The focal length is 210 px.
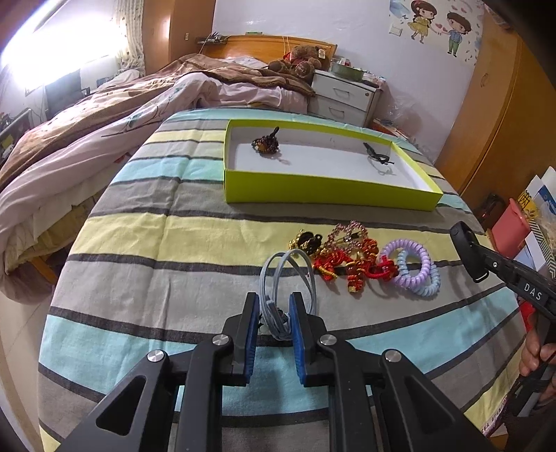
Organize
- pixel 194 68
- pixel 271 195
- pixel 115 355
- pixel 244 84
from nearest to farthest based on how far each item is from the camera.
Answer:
1. pixel 115 355
2. pixel 271 195
3. pixel 244 84
4. pixel 194 68

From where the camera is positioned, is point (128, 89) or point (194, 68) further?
point (194, 68)

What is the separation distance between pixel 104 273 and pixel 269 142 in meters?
0.230

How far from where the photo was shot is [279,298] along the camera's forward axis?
14.2 cm

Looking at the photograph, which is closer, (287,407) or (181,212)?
(287,407)

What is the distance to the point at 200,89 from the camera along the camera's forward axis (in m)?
0.575

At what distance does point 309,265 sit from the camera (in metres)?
0.145

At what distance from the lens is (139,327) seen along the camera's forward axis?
108mm

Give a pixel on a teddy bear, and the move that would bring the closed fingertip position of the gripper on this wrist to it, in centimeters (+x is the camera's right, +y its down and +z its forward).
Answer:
(299, 64), offset (14.3, -113.6, 84.2)

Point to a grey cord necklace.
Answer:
[274, 278]

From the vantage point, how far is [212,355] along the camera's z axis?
0.210 feet

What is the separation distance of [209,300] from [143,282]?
50mm

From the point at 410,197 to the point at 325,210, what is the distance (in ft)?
0.377

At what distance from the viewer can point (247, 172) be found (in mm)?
168

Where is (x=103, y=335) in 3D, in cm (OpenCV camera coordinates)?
(-11.3, 6.0, 9.5)

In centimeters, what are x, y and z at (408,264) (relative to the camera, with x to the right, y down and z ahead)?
(12.8, 2.0, 17.7)

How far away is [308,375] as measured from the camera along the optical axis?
0.060 metres

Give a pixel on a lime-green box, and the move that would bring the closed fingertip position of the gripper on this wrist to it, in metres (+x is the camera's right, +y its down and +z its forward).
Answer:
(330, 196), offset (0.054, -0.080, 0.071)

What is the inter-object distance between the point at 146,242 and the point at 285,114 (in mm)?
370

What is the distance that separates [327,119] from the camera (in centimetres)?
118.0
